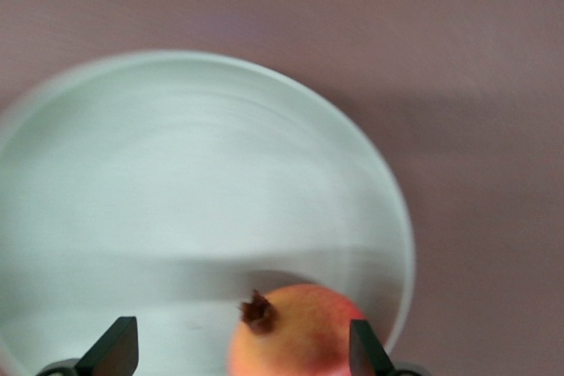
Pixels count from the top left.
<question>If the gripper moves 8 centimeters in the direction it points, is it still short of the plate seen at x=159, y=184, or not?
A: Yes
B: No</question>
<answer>B</answer>
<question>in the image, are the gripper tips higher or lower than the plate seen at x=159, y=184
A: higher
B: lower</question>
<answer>B</answer>
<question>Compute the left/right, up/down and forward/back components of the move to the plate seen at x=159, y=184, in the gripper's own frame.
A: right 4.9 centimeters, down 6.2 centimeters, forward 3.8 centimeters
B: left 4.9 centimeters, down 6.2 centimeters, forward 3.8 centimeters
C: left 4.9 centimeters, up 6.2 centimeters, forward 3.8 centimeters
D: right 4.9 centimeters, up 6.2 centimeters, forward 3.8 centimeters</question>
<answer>C</answer>
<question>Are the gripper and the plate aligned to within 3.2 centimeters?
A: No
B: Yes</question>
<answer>A</answer>
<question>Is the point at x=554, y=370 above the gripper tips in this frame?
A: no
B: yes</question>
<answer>A</answer>
